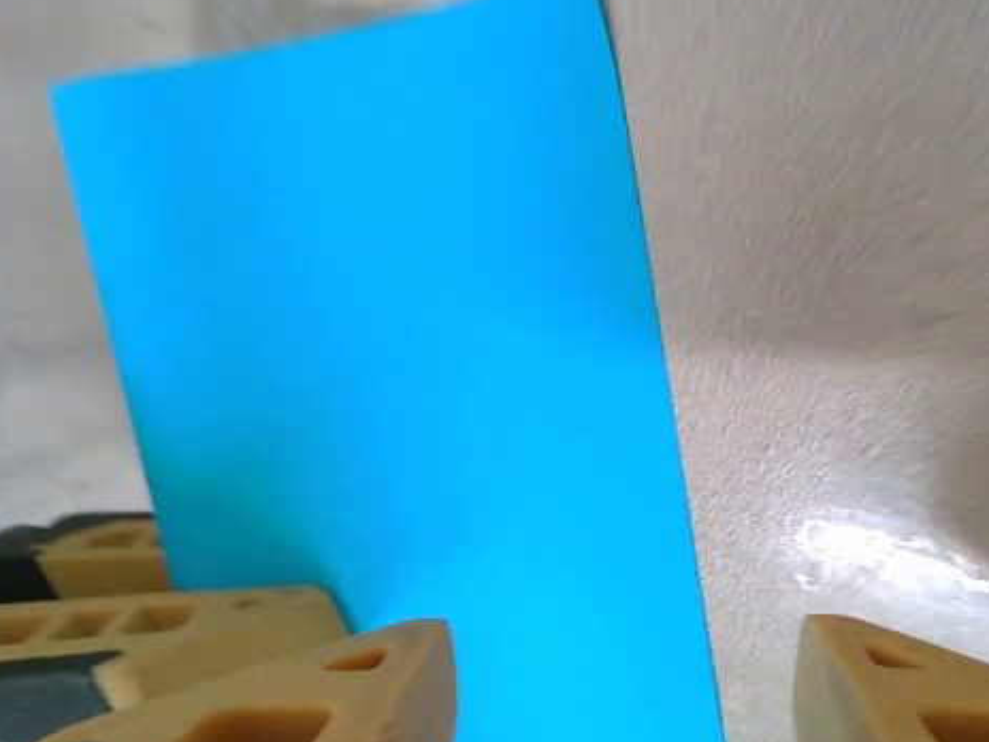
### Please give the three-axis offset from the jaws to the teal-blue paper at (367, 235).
Left 4.4 centimeters, up 2.7 centimeters, forward 6.5 centimeters.

